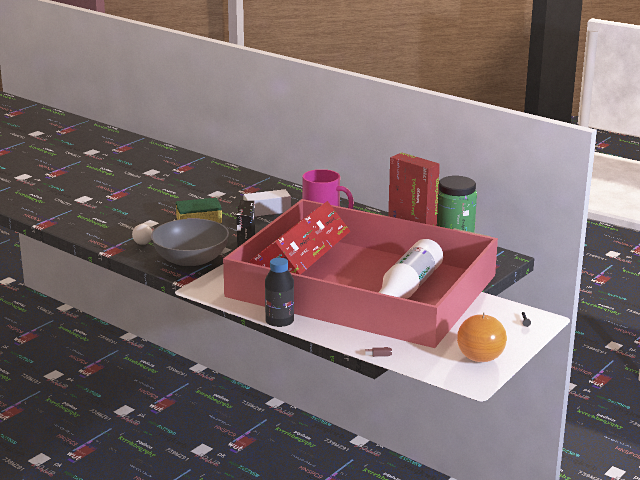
farther from camera (the block at 269,202 vs the bottle at 279,294) - The block
depth at the sponge at 199,209 - 8 feet
distance camera to the jar at 457,203 - 7 feet
straight-line distance the jar at 457,203 to pixel 171,336 - 4 feet
pixel 171,336 depth estimate - 11 feet
which farther pixel 11,159 or pixel 296,314 - Pixel 11,159
distance from camera to pixel 421,241 - 7 feet
pixel 62,333 distance from viewpoint - 11 feet
